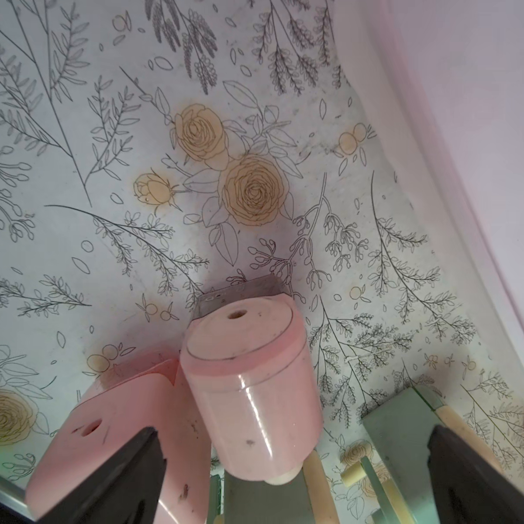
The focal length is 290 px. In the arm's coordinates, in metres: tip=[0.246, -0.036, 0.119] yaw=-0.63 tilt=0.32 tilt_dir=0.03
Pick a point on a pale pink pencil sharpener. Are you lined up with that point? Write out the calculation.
Pale pink pencil sharpener: pixel (244, 359)
Going straight down, the gripper lands at: (284, 392)
Gap right in the picture: about -0.015 m
Gap up in the picture: about 0.015 m
Picture right, in the arm's axes = (cos(yaw), sin(yaw)) = (cos(-0.63), sin(-0.63)) = (0.808, -0.589)
Picture up, in the arm's axes = (-sin(yaw), cos(yaw)) = (0.589, 0.808)
Move = gap right * picture right + gap up * picture up = -0.015 * (0.808, -0.589) + 0.015 * (0.589, 0.808) = (-0.003, 0.021) m
Goal = tip + move = (0.246, -0.036) + (-0.003, 0.021) = (0.243, -0.015) m
Distance to move = sqrt((-0.003)^2 + 0.021^2) = 0.021 m
Lined up (within 0.02 m)? 0.021 >= 0.02, so no
